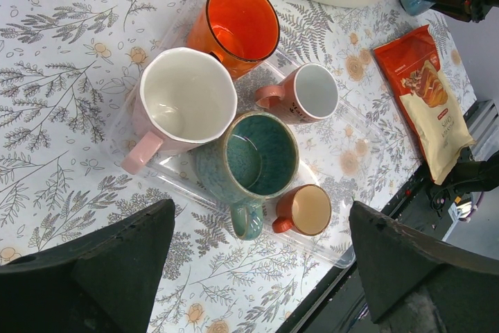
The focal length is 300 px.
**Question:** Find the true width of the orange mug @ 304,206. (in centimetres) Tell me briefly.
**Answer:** The width of the orange mug @ 304,206 is 7.2 cm.

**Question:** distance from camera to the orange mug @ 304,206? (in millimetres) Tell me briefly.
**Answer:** The range from the camera to the orange mug @ 304,206 is 371 mm.

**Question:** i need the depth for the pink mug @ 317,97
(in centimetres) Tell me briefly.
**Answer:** From the lens, the pink mug @ 317,97 is about 37.9 cm away.

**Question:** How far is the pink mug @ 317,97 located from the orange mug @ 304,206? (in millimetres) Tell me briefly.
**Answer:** A string stretched from the pink mug @ 317,97 to the orange mug @ 304,206 would measure 139 mm.

